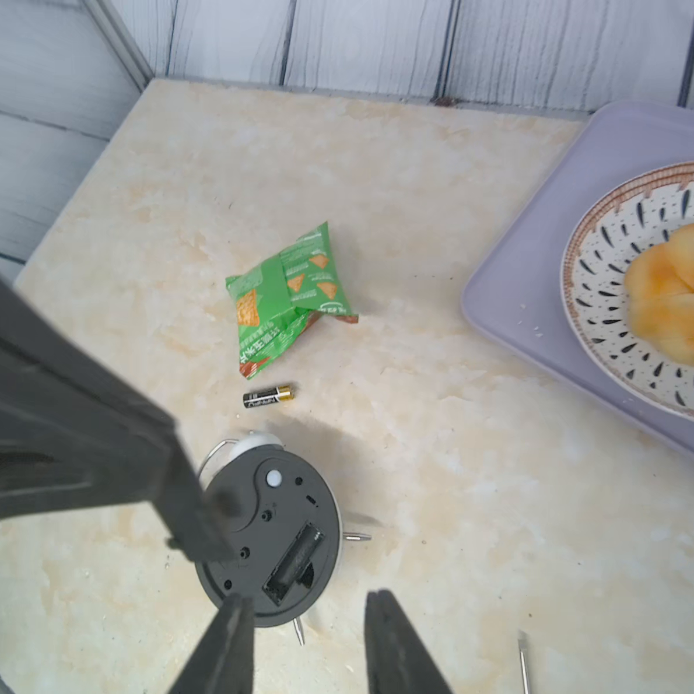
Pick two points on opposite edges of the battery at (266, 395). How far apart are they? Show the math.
Real size ≈ 5.3 cm
Endpoints: (243, 401), (294, 390)
Apparent size = √((294 - 243)² + (401 - 390)²) = 52 px
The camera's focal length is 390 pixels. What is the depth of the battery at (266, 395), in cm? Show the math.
Distance from the camera = focal length · real size / apparent size = 390 · 5.3 / 52 = 39.8 cm
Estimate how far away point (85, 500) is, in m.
0.09
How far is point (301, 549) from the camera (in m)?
0.28
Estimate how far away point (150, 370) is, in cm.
43.3
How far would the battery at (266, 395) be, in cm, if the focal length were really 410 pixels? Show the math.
Distance from the camera = focal length · real size / apparent size = 410 · 5.3 / 52 = 41.8 cm
